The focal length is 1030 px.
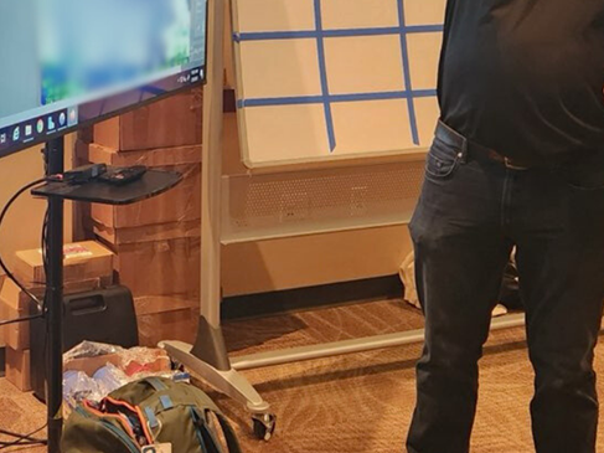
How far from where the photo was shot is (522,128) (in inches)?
76.7

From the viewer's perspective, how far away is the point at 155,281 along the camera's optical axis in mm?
3181

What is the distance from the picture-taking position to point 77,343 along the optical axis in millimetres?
2970

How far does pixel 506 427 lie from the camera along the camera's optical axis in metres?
2.96

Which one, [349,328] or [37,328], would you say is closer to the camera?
[37,328]

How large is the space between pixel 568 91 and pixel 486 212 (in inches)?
11.3

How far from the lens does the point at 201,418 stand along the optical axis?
2.01 meters

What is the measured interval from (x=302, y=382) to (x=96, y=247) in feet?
2.50

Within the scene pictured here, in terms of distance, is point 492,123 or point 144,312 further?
point 144,312

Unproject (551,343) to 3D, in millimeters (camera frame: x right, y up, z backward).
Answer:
(500, -233, -2118)

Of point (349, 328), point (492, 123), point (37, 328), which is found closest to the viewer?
point (492, 123)

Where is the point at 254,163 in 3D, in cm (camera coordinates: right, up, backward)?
(-13, 18, -285)

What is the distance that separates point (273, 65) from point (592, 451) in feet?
4.36

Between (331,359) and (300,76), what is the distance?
3.25 feet

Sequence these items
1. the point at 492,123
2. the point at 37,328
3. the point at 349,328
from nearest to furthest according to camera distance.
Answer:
the point at 492,123 → the point at 37,328 → the point at 349,328

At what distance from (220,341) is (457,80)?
4.22 ft

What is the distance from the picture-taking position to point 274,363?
3151 millimetres

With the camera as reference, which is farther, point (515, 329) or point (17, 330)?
point (515, 329)

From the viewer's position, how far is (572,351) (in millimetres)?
2106

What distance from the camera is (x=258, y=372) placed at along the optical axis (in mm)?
3238

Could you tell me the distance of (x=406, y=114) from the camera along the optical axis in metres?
3.13

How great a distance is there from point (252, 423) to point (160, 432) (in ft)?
2.89

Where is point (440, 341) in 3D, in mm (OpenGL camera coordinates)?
(292, -243, -2208)
